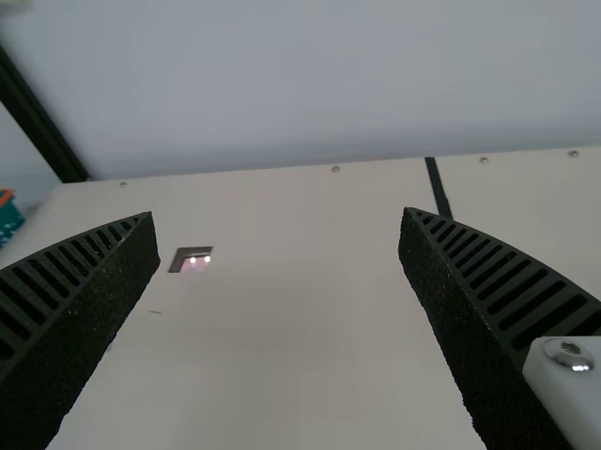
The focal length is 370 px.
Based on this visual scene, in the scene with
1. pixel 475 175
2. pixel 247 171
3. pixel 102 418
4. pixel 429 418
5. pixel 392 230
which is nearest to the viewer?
pixel 429 418

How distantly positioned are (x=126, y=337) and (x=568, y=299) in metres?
0.530

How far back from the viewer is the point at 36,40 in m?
0.614

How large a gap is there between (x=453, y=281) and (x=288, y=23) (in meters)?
0.580

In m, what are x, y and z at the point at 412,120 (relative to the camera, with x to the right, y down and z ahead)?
(0.201, -0.188, 0.662)

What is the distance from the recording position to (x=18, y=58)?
63.7cm

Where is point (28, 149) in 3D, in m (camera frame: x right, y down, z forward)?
(-0.609, -0.168, 0.814)

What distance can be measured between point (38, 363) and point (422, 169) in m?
0.639

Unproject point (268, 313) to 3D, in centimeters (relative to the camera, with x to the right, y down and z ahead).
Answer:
(-4.4, 11.7, 48.6)

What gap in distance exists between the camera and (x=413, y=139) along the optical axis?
27.06 inches

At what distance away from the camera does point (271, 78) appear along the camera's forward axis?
24.84 inches

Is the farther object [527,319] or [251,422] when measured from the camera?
[251,422]

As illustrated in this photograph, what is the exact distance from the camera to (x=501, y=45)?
0.560 m

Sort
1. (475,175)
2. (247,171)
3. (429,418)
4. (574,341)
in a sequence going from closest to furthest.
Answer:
(574,341) → (429,418) → (475,175) → (247,171)

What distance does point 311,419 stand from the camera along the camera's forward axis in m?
0.386

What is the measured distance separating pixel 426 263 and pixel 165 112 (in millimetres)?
698

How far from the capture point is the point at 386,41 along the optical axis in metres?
0.571

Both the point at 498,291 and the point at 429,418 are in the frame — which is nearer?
the point at 498,291

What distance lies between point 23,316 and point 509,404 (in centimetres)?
9.4

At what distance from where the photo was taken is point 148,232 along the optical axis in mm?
113

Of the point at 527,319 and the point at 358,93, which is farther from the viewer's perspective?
the point at 358,93

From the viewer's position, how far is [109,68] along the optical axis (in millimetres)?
640
